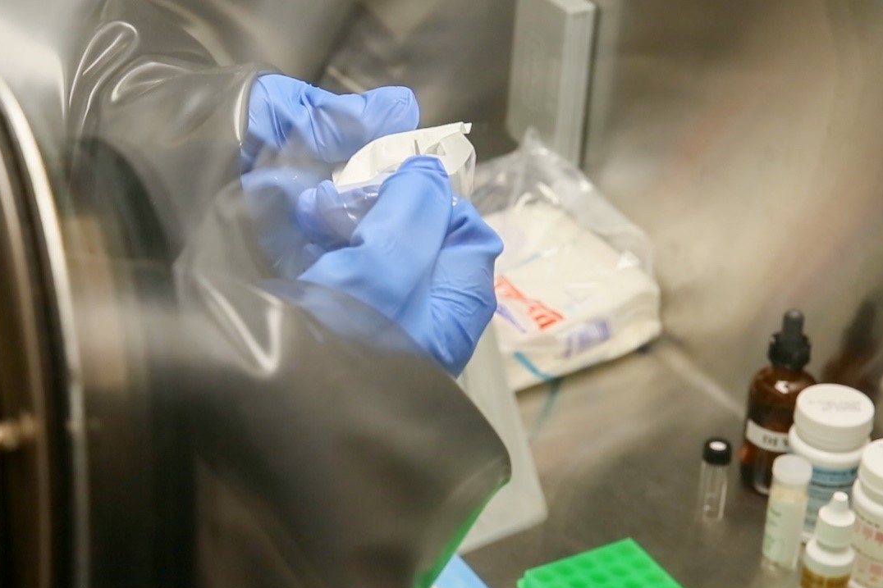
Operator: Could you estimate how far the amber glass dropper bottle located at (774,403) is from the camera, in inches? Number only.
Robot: 39.9
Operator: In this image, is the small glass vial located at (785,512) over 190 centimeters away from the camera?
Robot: Nope
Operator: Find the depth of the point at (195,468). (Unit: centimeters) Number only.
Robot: 63.8
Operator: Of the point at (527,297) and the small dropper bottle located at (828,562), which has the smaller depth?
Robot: small dropper bottle located at (828,562)
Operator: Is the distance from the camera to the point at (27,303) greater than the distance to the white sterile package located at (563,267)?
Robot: Nope
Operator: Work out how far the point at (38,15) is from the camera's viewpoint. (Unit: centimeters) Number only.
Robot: 75.2
